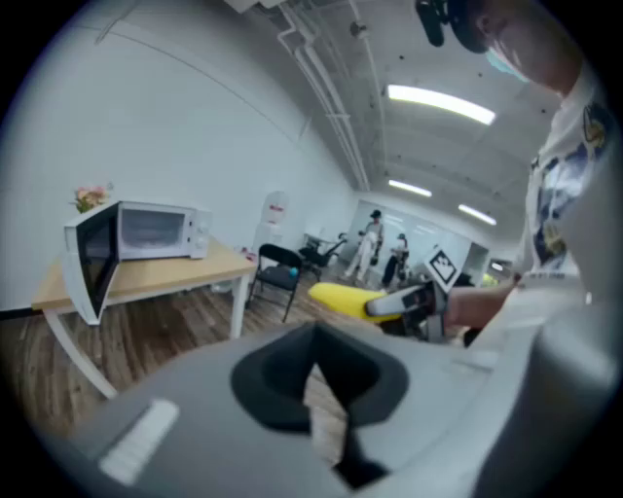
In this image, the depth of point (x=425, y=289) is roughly 0.19m.
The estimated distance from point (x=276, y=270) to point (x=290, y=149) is 1.85m.
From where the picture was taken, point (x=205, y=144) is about 1.01m away.
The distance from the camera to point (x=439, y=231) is 4.30m.
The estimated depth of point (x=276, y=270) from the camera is 1.67m.
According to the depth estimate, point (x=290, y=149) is 2.02m from the camera.
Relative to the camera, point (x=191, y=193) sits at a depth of 1.09m.
